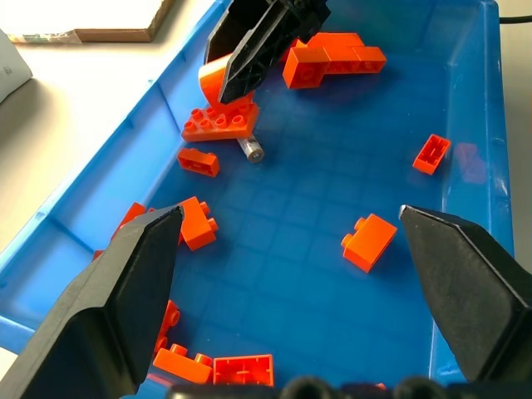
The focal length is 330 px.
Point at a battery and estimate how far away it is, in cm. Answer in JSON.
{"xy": [250, 150], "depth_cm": 24.4}
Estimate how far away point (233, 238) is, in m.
0.225
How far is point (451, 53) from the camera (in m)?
0.293
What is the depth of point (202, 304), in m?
0.202
